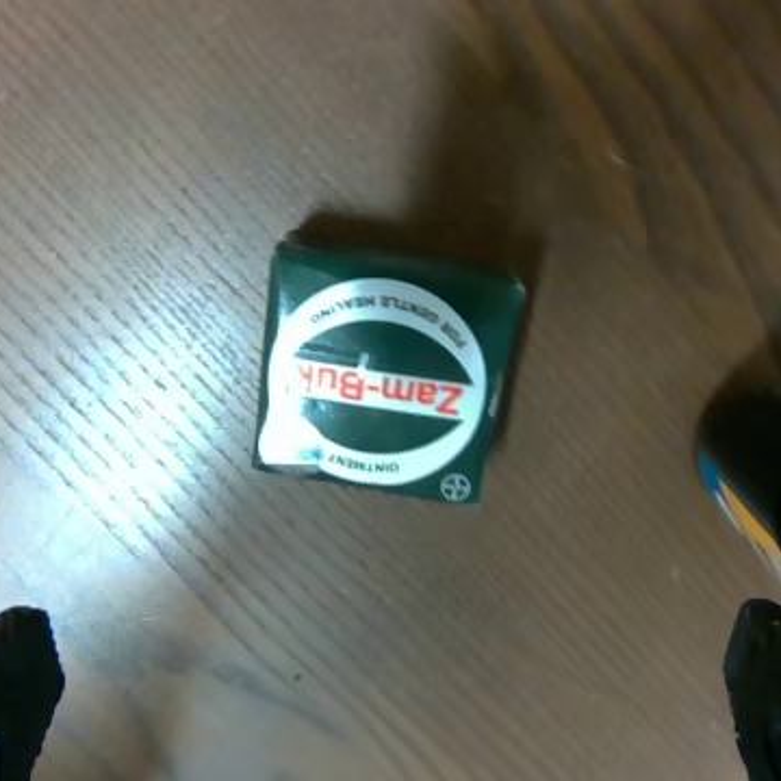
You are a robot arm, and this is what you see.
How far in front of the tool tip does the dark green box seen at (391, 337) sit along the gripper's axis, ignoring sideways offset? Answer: 3.7 inches forward.
